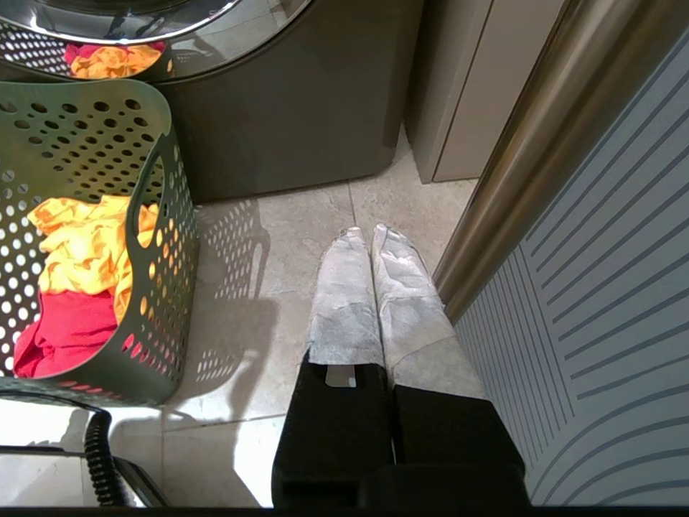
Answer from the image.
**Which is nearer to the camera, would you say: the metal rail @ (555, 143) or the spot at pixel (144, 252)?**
the metal rail @ (555, 143)

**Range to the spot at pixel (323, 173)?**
80.3 cm

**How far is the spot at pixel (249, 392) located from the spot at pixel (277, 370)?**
5.2 cm

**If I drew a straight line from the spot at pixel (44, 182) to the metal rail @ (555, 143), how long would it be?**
70.7 cm

